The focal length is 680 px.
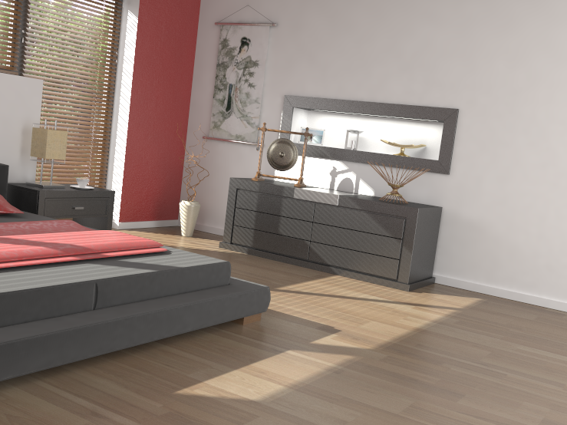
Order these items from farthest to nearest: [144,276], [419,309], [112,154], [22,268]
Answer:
[112,154] > [419,309] > [144,276] > [22,268]

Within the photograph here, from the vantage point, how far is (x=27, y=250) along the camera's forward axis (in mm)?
2967

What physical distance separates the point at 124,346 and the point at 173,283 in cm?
49

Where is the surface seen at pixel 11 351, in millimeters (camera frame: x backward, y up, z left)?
(-2301, -471, 920)

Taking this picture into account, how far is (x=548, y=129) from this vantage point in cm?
490

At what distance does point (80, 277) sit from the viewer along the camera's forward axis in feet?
9.20

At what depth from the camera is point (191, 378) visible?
2669 millimetres

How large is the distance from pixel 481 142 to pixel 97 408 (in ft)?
12.4

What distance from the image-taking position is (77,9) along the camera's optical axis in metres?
5.63

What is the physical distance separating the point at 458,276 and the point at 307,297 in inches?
60.7

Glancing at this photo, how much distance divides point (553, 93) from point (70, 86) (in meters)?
3.81

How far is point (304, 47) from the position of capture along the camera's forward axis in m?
5.98

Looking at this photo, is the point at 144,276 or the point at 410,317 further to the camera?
the point at 410,317

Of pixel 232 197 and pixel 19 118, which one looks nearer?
pixel 19 118

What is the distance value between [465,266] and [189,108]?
10.2ft

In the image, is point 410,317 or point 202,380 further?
point 410,317

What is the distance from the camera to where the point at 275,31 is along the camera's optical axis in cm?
614

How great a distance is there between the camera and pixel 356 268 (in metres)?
5.13

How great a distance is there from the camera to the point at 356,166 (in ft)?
18.8

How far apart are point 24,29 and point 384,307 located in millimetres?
3454

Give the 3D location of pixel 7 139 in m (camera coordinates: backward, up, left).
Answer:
(-4.94, 0.53, 2.00)

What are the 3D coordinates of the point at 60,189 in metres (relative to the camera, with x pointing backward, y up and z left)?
(-4.92, 0.16, 1.61)

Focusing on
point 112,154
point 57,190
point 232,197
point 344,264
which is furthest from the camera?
point 112,154
